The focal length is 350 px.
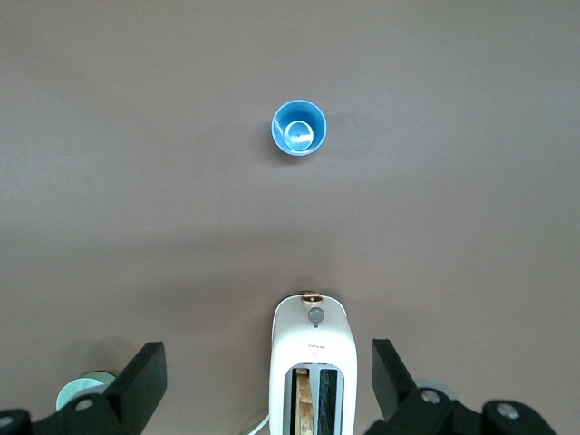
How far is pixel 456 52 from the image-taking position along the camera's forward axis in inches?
23.87

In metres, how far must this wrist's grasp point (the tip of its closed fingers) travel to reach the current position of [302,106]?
0.444

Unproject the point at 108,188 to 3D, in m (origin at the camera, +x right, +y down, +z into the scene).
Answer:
(-0.341, -0.056, 0.646)

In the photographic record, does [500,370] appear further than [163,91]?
Yes

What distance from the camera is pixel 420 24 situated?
23.70 inches

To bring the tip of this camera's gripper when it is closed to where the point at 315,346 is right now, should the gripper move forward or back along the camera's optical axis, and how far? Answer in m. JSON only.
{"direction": "forward", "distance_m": 0.354}

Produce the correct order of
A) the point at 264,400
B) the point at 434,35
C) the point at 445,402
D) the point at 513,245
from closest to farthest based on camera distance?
the point at 445,402 → the point at 434,35 → the point at 513,245 → the point at 264,400

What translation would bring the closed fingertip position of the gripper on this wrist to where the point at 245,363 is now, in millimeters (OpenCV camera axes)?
(-82, 225, 522)

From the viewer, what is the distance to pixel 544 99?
614 mm

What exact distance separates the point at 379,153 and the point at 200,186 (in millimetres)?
330

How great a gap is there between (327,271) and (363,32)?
1.413 ft

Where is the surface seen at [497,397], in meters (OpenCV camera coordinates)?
(0.407, 0.353, 0.686)

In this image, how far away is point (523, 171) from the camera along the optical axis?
24.81 inches

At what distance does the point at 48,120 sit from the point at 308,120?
47.4cm

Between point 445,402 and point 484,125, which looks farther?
point 484,125

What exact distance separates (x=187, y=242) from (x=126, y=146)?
207mm

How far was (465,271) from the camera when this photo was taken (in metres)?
0.655

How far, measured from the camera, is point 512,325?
0.667 meters

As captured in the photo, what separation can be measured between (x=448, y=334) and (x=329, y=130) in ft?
1.477

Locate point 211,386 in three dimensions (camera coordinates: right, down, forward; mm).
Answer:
(-160, 333, 693)

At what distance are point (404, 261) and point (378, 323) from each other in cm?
12.9

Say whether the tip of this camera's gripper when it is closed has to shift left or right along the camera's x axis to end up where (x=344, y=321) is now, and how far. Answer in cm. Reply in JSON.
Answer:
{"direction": "right", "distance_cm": 9.8}

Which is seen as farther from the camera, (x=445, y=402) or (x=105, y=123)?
(x=105, y=123)

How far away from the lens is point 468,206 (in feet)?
2.098

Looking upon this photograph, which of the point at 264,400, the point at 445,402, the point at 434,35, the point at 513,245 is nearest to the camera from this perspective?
the point at 445,402

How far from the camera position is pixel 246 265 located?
660 mm

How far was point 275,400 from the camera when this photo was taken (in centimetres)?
53.6
